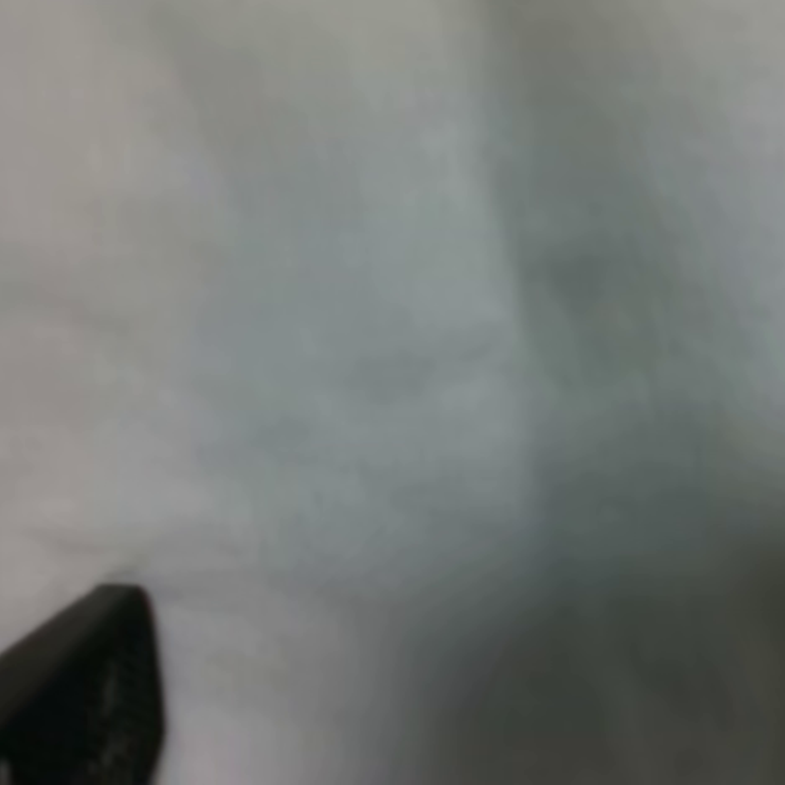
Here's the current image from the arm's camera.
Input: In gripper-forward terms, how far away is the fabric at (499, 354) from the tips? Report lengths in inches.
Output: 0.3 inches
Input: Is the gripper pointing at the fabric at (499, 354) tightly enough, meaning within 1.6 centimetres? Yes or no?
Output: No
